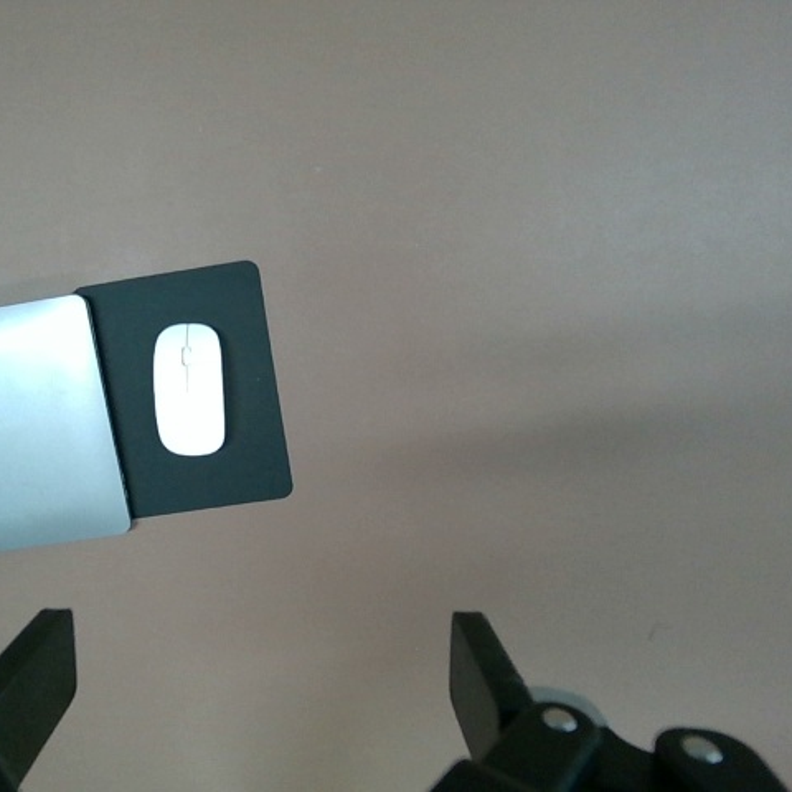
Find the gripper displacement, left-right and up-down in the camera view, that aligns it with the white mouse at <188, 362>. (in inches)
Move 3.3 in left and 2.5 in up.
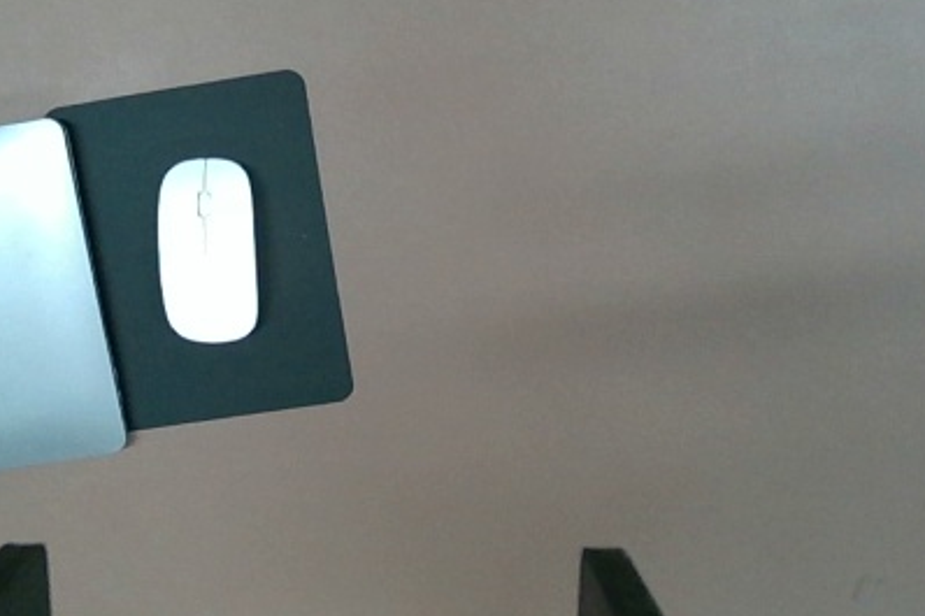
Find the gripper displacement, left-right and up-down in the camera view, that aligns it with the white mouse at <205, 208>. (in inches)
Move 3.5 in left and 2.2 in up.
